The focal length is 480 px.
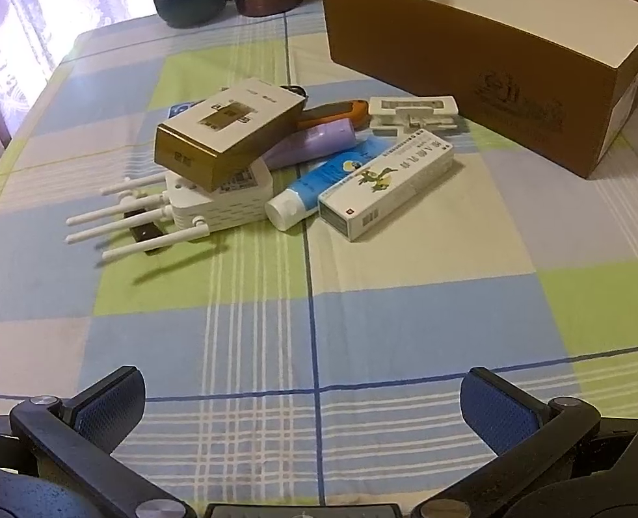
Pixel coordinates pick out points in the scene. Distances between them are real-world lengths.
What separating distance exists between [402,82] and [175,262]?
1.013 ft

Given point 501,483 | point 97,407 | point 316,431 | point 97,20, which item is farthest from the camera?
point 97,20

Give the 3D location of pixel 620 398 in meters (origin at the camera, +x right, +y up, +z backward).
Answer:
(0.200, -0.093, -0.270)

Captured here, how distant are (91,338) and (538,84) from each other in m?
0.42

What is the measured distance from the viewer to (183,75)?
59.2 cm

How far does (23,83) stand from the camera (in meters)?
1.61

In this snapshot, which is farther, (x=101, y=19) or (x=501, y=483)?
(x=101, y=19)

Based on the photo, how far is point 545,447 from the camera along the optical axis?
7.2 centimetres

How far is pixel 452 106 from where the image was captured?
440 mm

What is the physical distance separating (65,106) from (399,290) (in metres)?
0.53

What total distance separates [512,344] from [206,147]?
0.839 ft

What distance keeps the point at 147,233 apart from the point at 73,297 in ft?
0.28

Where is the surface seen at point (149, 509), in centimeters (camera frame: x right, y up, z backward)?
(-2.2, -3.4, -5.6)

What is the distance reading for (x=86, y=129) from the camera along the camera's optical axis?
1.770 ft

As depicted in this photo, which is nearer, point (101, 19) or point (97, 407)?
point (97, 407)

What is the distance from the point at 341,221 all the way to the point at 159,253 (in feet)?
0.51

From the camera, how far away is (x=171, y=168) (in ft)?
1.19

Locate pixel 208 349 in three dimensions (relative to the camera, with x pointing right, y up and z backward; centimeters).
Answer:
(-7.7, -6.4, -33.1)

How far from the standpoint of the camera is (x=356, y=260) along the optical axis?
0.37 m

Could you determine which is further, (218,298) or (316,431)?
(218,298)

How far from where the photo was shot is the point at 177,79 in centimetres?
58.7

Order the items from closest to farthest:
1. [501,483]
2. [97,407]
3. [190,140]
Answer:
[501,483] < [97,407] < [190,140]

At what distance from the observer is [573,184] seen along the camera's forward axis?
15.63 inches
